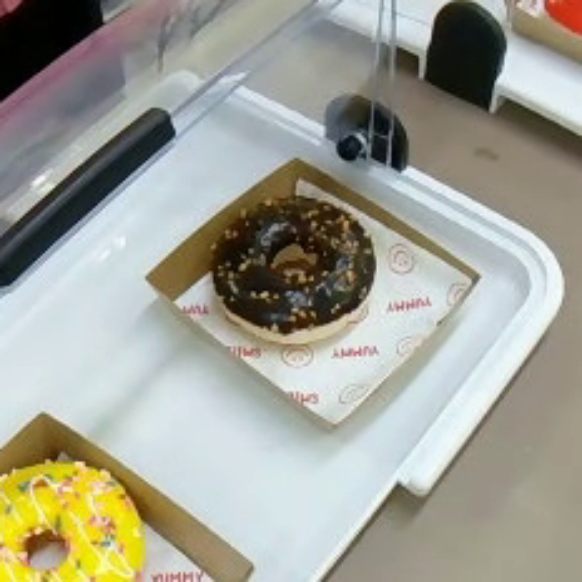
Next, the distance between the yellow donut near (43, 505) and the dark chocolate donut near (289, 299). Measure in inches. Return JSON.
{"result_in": 6.8}
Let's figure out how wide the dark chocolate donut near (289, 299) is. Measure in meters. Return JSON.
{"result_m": 0.093}
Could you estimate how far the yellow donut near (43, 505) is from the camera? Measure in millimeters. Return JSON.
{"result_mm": 436}
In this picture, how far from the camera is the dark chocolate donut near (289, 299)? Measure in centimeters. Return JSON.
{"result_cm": 48.9}
